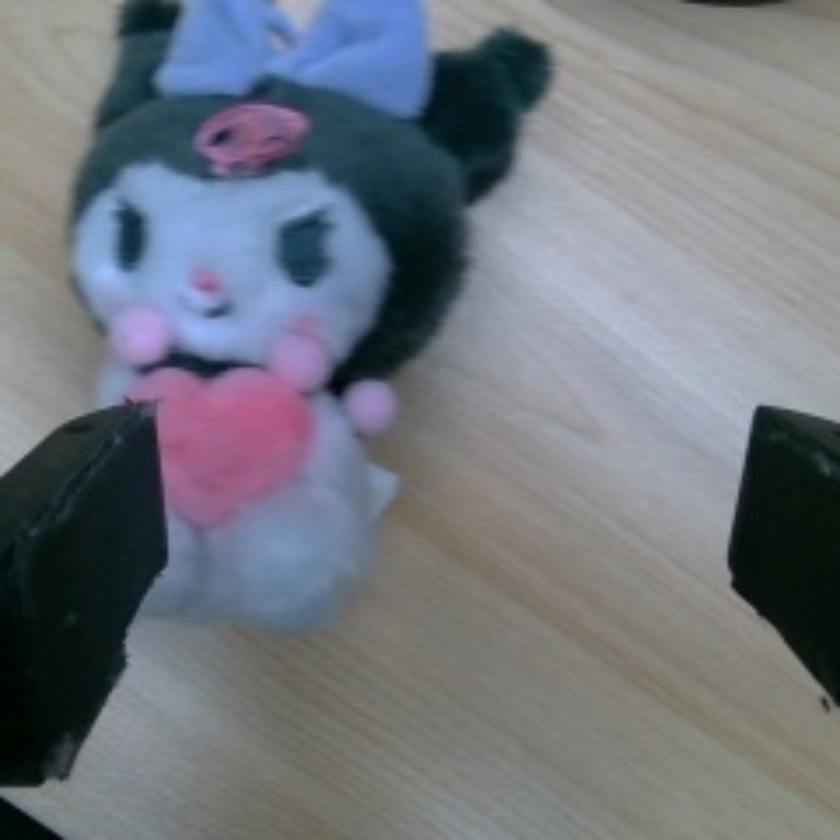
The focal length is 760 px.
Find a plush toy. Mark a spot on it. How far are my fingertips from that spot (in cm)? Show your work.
Where the fingertips would meet: pixel (444, 463), depth ≈ 11.2 cm
Plush toy: pixel (295, 155), depth ≈ 12.7 cm
Ahead = object depth - fingertip depth = 12.7 - 11.2 = 1.5 cm
Right of the fingertips ≈ -2.3 cm
Down from the fingertips ≈ -5.0 cm
Straight-line distance = sqrt(ahead^2 + right^2 + down^2) = sqrt(1.5^2 + (-2.3)^2 + (-5.0)^2) = 5.7 cm
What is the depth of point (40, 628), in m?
0.065
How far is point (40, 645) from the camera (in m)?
0.066
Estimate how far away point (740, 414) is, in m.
0.179
